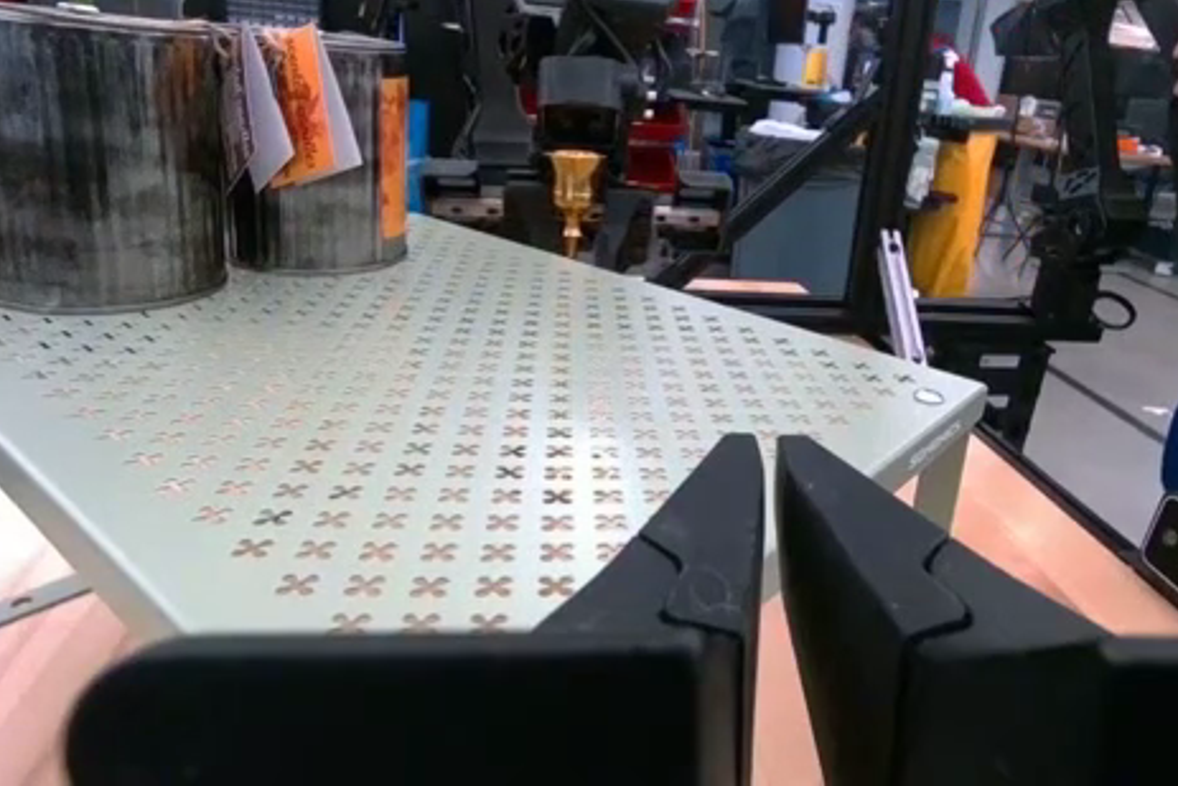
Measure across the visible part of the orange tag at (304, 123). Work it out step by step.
Real size ≈ 5.5 cm
Edge pixels: (302, 180), (310, 25)
Size in pixels = √((310 - 302)² + (180 - 25)²) = 155 px
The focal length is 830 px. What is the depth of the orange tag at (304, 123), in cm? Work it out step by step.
Distance from the camera = focal length · real size / size in pixels = 830 · 5.5 / 155 = 29.5 cm
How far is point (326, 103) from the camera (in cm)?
29.4
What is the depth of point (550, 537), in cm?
16.8
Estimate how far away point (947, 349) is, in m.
0.895
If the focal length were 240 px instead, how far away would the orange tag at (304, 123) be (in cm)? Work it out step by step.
Distance from the camera = focal length · real size / size in pixels = 240 · 5.5 / 155 = 8.5 cm
